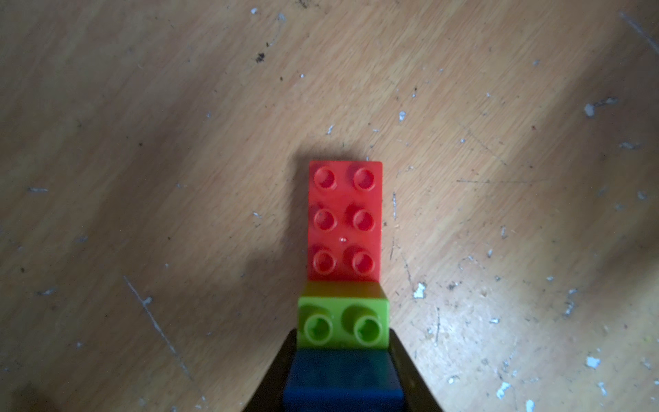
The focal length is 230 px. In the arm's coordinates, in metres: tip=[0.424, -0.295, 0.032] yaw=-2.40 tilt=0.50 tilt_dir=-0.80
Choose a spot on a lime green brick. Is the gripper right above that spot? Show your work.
Lime green brick: at (344, 327)
Where the gripper would land: (337, 338)
Error right in the image ≈ 0.002 m
Error up in the image ≈ 0.011 m
Image right, in the arm's axes = (cos(yaw), sin(yaw)) = (cos(-2.40), sin(-2.40)) = (-0.737, -0.675)
Image up, in the arm's axes = (-sin(yaw), cos(yaw)) = (0.675, -0.737)
Move = error right * image right + error up * image up = 0.002 * (-0.737, -0.675) + 0.011 * (0.675, -0.737) = (0.006, -0.009) m
New position = tip + move = (0.424, -0.295) + (0.006, -0.009) = (0.430, -0.304) m
Distance to move = sqrt(0.006^2 + (-0.009)^2) = 0.011 m
Lined up (within 0.02 m)? 0.011 < 0.02, so yes
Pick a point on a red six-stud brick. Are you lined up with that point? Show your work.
Red six-stud brick: at (344, 218)
Where the gripper would land: (337, 338)
Error right in the image ≈ 0.003 m
Error up in the image ≈ 0.046 m
Image right, in the arm's axes = (cos(yaw), sin(yaw)) = (cos(-2.40), sin(-2.40)) = (-0.737, -0.675)
Image up, in the arm's axes = (-sin(yaw), cos(yaw)) = (0.675, -0.737)
Move = error right * image right + error up * image up = 0.003 * (-0.737, -0.675) + 0.046 * (0.675, -0.737) = (0.029, -0.036) m
New position = tip + move = (0.424, -0.295) + (0.029, -0.036) = (0.453, -0.331) m
Distance to move = sqrt(0.029^2 + (-0.036)^2) = 0.046 m
Lined up (within 0.02 m)? 0.046 >= 0.02, so no
